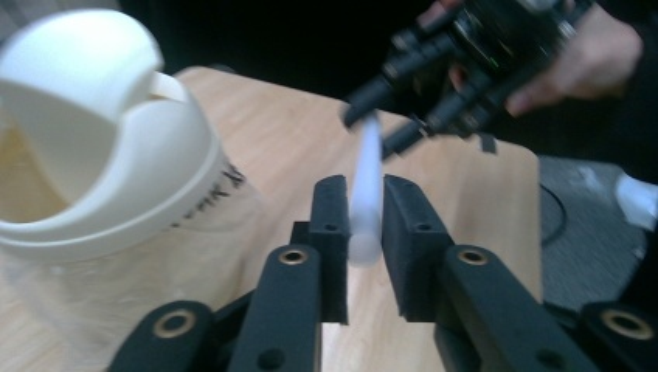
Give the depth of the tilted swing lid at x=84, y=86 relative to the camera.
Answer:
around 162 mm
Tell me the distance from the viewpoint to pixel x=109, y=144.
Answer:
around 178 mm
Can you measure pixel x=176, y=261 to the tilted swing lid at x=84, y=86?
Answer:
around 106 mm
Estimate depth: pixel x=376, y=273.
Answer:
around 314 mm
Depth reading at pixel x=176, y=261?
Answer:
around 203 mm
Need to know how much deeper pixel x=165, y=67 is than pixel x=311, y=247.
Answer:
around 1357 mm
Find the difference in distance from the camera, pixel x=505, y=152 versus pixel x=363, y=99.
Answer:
around 237 mm
